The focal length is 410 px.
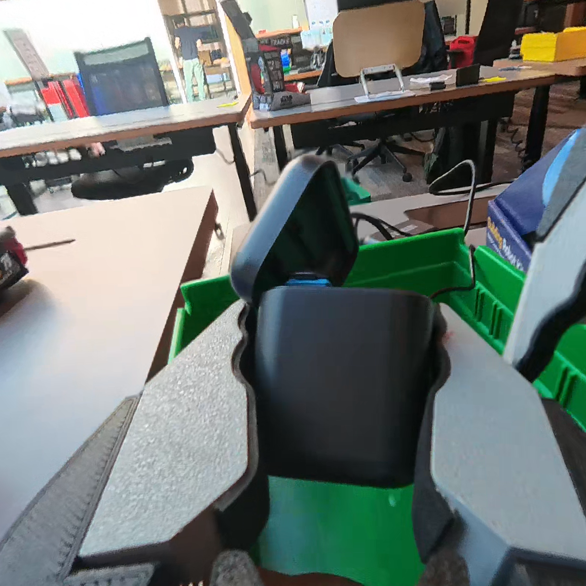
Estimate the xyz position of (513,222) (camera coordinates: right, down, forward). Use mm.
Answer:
(229, -71, 408)

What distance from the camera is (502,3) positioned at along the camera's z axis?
10.486ft

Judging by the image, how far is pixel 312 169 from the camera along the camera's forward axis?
0.122 m

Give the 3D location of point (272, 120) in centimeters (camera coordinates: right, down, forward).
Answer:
(-5.9, -63.1, 164.9)

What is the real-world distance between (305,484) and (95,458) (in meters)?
0.199

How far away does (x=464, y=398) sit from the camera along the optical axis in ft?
0.274

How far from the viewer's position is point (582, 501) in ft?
0.194

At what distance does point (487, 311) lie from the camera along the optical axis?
271 millimetres

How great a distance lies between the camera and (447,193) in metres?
0.672

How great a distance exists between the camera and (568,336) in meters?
0.201

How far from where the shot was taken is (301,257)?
0.426 feet

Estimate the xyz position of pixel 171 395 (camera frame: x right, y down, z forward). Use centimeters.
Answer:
(-2.6, 2.3, 9.3)

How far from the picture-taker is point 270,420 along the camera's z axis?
0.099 m
